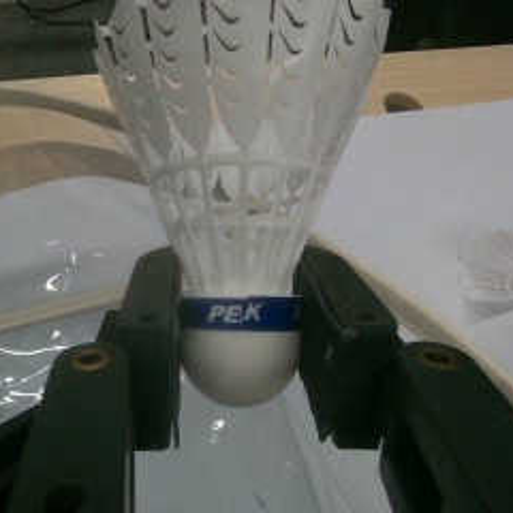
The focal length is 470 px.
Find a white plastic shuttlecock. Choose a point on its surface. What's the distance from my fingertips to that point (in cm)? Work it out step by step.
Where the fingertips would meet: at (232, 287), depth ≈ 11.4 cm
White plastic shuttlecock: at (503, 274), depth ≈ 36.4 cm
Forward = object depth - fingertip depth = 36.4 - 11.4 = 25.0 cm
Right of the fingertips ≈ 23.6 cm
Down from the fingertips ≈ 0.7 cm
Distance = √(forward² + right² + down²) = √(25.0² + 23.6² + 0.7²) = 34.4 cm
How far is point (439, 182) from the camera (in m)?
0.443
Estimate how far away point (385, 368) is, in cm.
7.6
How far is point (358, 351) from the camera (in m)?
0.075
